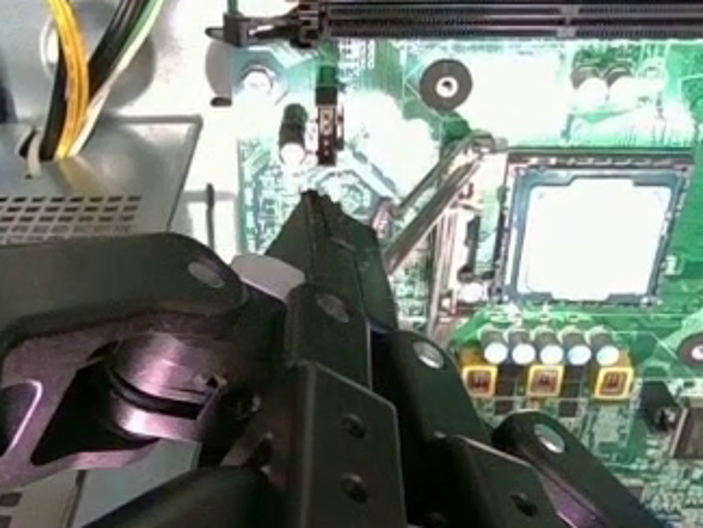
> Is the cpu @ 595,234 less than 0.02 m in width?
A: No
B: Yes
A
> which way must the cpu @ 595,234 travel sideways to end up centred in the photo?
A: left
B: right
A
